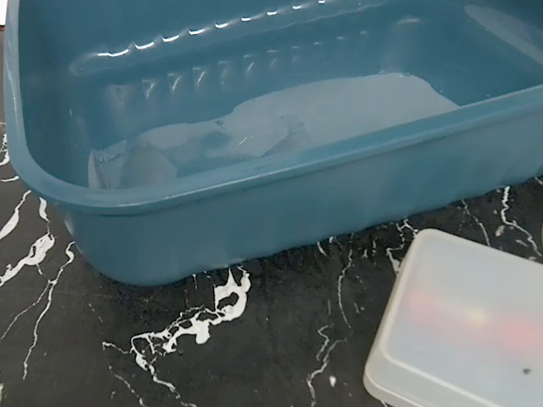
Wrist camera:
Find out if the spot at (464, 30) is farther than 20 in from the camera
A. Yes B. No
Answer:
B.
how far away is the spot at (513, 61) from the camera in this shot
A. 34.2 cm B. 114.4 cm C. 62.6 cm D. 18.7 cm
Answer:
A.
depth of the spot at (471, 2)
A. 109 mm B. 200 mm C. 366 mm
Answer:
C.
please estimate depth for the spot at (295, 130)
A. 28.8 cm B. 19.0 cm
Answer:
A.
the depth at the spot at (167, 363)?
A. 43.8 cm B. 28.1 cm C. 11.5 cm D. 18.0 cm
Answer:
D.
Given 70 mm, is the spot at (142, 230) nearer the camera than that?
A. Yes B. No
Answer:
B.
